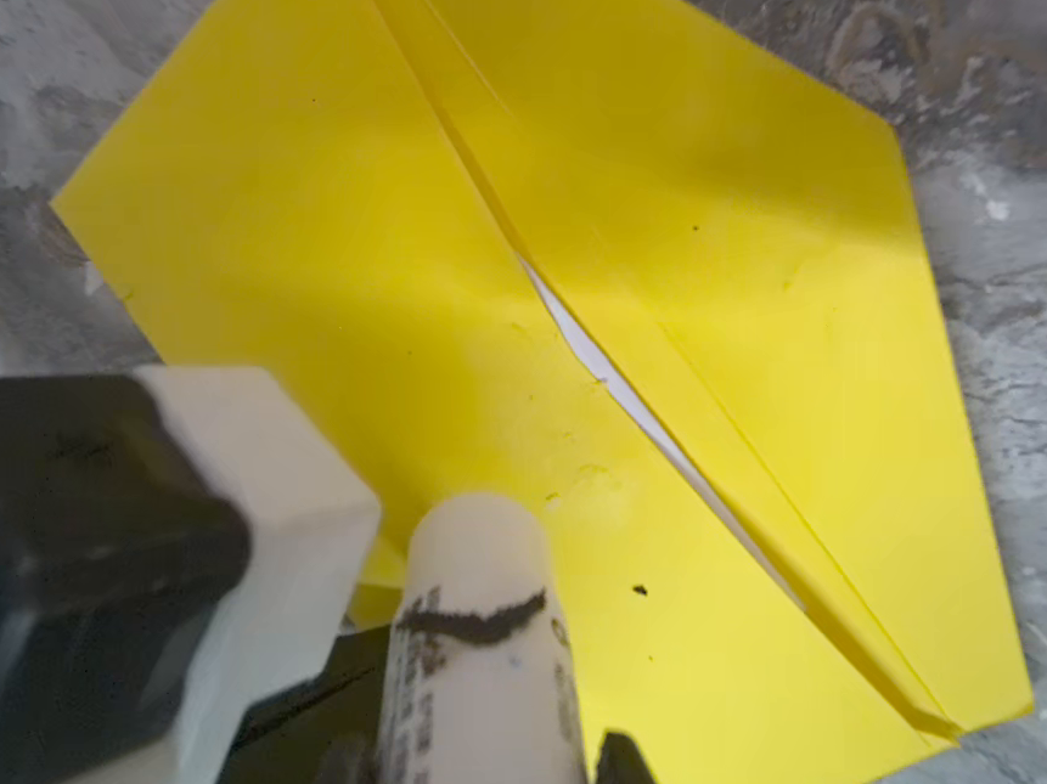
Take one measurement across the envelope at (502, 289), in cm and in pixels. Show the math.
Actual size ≈ 22.1 cm
Endpoints: (167, 62), (1017, 639)
Apparent size = √((1017 − 167)² + (639 − 62)²) = 1027 px
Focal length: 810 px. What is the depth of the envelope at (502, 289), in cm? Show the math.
Depth = focal length × actual size ÷ apparent size = 810 × 22.1 ÷ 1027 = 17.4 cm
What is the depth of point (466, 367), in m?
0.189
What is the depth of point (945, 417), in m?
0.160
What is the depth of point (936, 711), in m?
0.172
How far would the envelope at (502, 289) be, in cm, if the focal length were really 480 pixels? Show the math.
Depth = focal length × actual size ÷ apparent size = 480 × 22.1 ÷ 1027 = 10.3 cm
